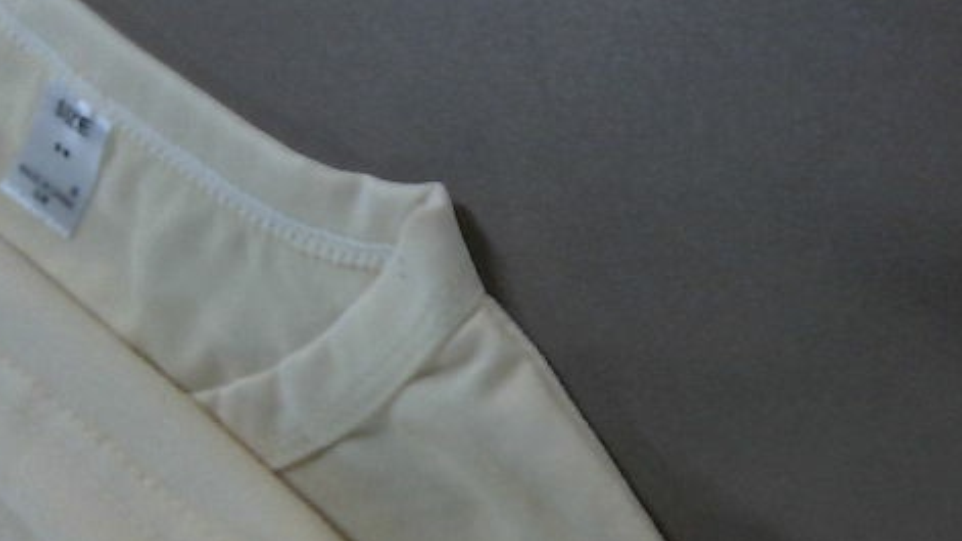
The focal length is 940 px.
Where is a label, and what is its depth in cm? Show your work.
Position in the image: (52, 180)
Edges: (35, 212), (87, 104)
Span in pixels = sqrt((87 - 35)^2 + (212 - 104)^2) = 120 px
True span: about 2.8 cm
Depth = focal length * true span / span in pixels = 940 * 2.8 / 120 = 21.9 cm
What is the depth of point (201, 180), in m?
0.20
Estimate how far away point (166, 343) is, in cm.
20.1
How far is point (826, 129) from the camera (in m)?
0.16
